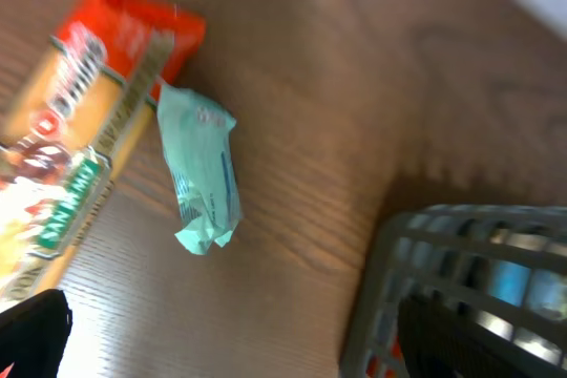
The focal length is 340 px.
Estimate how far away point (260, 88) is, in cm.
29.5
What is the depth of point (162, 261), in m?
0.284
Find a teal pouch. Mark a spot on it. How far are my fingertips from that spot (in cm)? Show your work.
Where the fingertips would meet: at (229, 310), depth ≈ 9.5 cm
Teal pouch: at (196, 124), depth ≈ 23.5 cm
Ahead = object depth − fingertip depth = 23.5 − 9.5 = 14.0 cm
Right of the fingertips ≈ -2.4 cm
Down from the fingertips ≈ -7.9 cm
Distance = √(ahead² + right² + down²) = √(14.0² + (-2.4)² + (-7.9)²) = 16.3 cm
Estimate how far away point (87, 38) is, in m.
0.216
